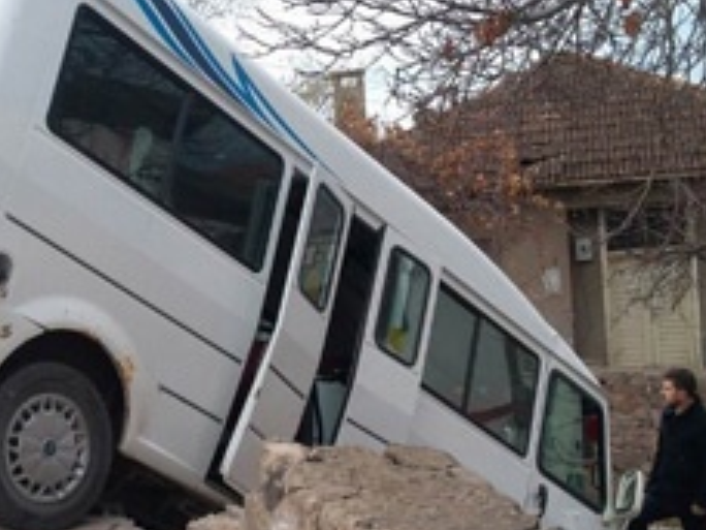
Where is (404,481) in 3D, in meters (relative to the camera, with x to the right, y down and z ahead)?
(0.16, 0.72, 5.22)

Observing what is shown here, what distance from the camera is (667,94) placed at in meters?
8.19

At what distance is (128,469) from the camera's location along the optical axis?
7.08 m

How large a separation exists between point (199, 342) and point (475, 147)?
268 cm

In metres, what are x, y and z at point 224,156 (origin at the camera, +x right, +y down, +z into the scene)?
(-0.60, -0.50, 7.16)

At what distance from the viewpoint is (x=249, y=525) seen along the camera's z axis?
5.49m

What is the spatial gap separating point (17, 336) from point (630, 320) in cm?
2073

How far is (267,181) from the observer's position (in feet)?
24.2

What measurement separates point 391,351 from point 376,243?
569 mm

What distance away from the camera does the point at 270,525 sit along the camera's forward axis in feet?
17.2

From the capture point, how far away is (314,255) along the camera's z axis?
7619mm

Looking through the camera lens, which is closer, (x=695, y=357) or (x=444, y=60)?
(x=444, y=60)

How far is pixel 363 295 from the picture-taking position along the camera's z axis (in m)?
8.05

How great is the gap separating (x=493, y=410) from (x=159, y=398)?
2.86m

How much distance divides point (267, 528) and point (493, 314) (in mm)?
3953

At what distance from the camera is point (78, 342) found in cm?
649

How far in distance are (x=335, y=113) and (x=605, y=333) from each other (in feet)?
46.6

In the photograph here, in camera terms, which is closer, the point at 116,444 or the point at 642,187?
the point at 116,444

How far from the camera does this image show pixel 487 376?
29.7 feet

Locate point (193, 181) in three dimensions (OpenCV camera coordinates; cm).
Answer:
(-72, -38, 700)

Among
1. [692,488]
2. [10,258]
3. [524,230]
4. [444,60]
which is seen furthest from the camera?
[524,230]

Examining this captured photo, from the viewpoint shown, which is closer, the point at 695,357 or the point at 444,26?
the point at 444,26

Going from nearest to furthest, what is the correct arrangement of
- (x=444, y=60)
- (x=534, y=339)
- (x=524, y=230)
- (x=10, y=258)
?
(x=10, y=258), (x=444, y=60), (x=534, y=339), (x=524, y=230)
